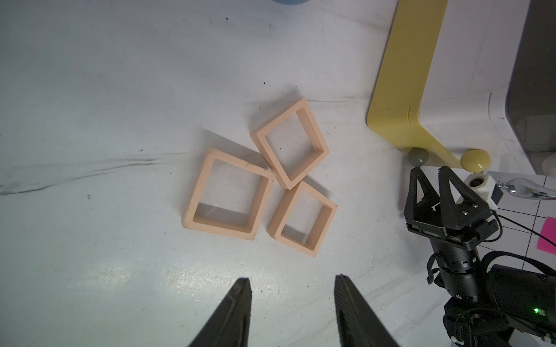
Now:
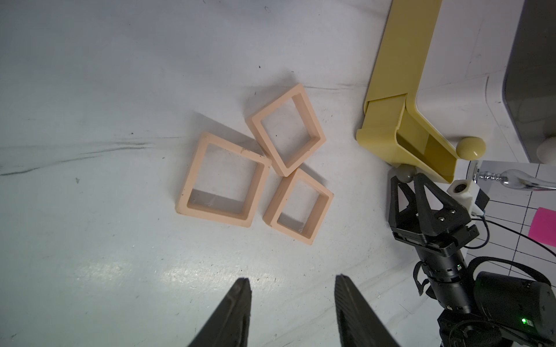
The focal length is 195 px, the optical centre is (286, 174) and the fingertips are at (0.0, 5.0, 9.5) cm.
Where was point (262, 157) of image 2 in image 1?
[266, 170]
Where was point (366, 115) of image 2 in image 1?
[369, 125]
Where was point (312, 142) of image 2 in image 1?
[315, 154]
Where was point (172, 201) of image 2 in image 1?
[179, 215]
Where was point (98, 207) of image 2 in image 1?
[107, 222]
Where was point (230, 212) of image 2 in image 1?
[235, 225]
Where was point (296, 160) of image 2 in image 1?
[299, 172]
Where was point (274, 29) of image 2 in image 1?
[278, 46]
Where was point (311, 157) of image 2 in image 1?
[315, 169]
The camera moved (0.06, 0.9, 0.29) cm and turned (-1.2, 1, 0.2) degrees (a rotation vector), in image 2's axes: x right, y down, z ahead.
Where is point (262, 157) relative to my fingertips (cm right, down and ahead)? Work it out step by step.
In image 1: (266, 170)
Lens distortion: small, but non-square pixels can throw off triangulation
Depth ≈ 19.5 cm
Right of the camera = (x - centre x) * depth / focal length = (262 - 286) * 19.5 / 195 = -2.4 cm
Down from the camera = (y - centre y) * depth / focal length = (157 - 174) * 19.5 / 195 = -1.7 cm
From the fingertips = (right, down, depth) - fingertips = (-2.4, -1.7, 19.5) - (0.0, 5.0, 9.5) = (-2.4, -6.7, 10.0) cm
Would the fingertips close on that exact spot? no
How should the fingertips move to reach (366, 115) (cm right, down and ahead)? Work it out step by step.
In image 1: (369, 125)
Lens distortion: small
Corrected for the turn = (369, 125) rotated by (1.2, -1, -0.2) degrees = (365, 121)
Disparity in y = 121 - 115 = 6 px, too small to triangulate
Depth ≈ 28.1 cm
Right of the camera ≈ 11.5 cm
Down from the camera ≈ -8.0 cm
From the fingertips = (right, down, depth) - fingertips = (11.5, -8.0, 28.1) - (0.0, 5.0, 9.5) = (11.5, -13.0, 18.6) cm
Would the fingertips close on that exact spot? no
